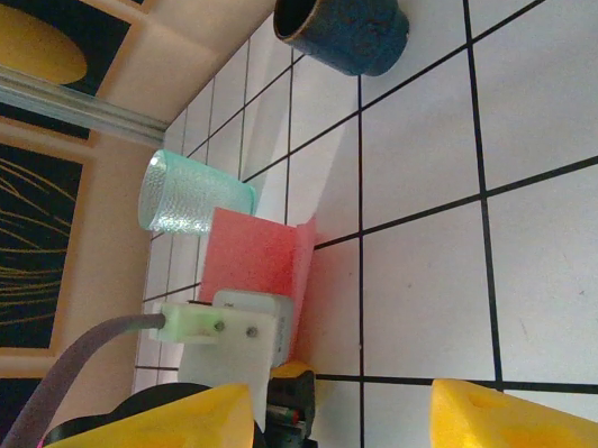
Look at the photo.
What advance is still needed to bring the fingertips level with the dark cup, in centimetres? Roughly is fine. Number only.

25

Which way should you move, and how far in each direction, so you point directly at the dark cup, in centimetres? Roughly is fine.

0 right, 7 up

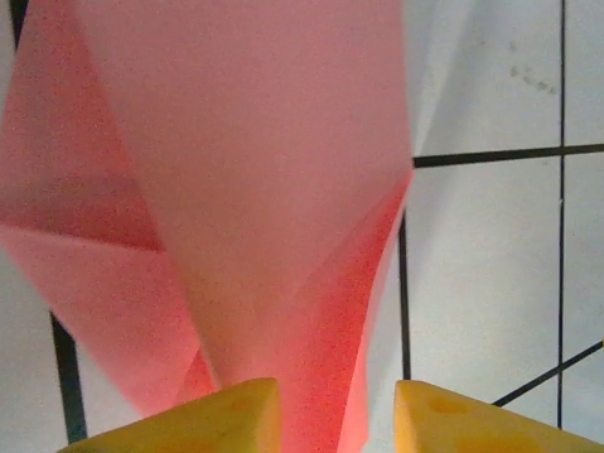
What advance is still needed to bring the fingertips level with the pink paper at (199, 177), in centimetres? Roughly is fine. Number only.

3

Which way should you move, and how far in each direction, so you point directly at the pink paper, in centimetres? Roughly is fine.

3 left, 3 up

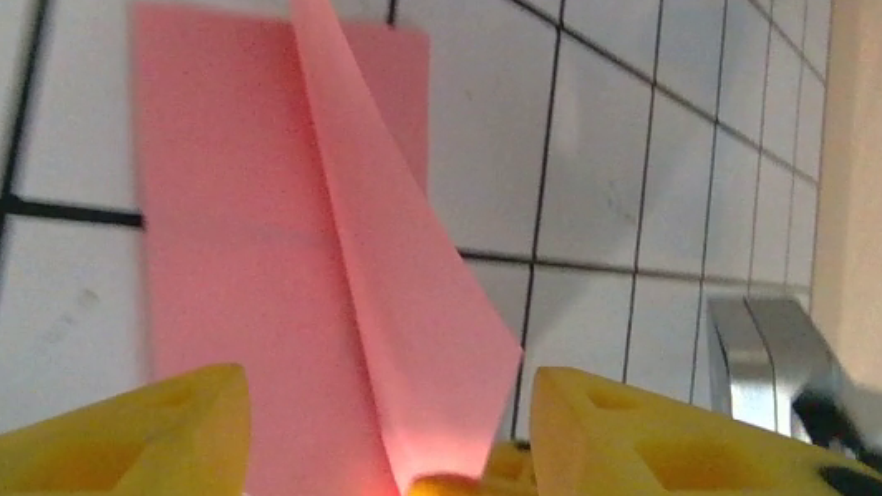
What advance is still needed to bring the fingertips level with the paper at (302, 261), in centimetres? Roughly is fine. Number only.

8

